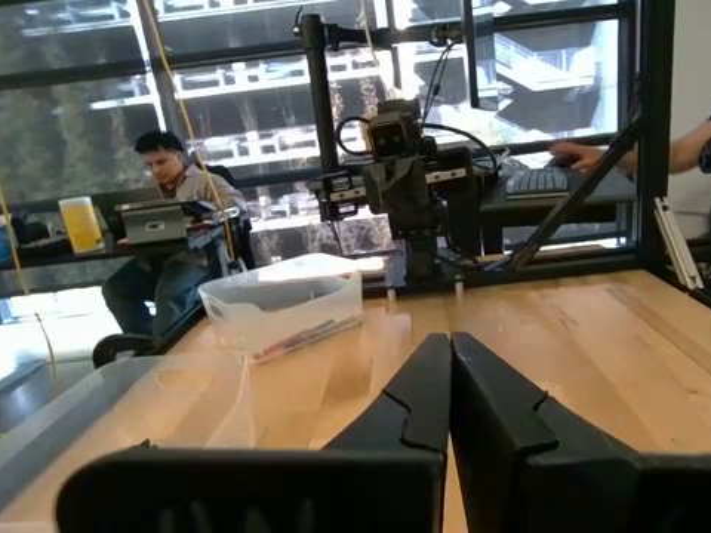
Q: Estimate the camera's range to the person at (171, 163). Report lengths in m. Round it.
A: 2.54
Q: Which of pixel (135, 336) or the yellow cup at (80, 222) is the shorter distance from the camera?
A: pixel (135, 336)
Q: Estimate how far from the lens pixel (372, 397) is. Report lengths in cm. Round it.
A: 48
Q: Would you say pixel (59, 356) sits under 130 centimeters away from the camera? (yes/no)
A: no
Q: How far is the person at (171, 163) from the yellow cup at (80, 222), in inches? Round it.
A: 25
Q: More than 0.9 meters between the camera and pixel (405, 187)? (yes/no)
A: no
